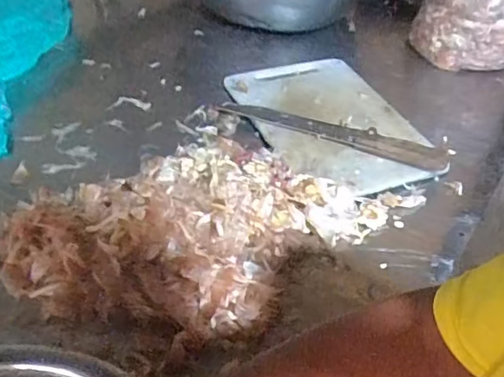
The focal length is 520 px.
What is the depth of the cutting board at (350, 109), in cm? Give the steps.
Edge pixels: (223, 80), (447, 170)
Physical size ≈ 38.8 cm
Size in the image = √((447 - 223)² + (170 - 80)²) = 241 px
Depth = focal length × physical size / size in the image = 520 × 38.8 / 241 = 83.7 cm
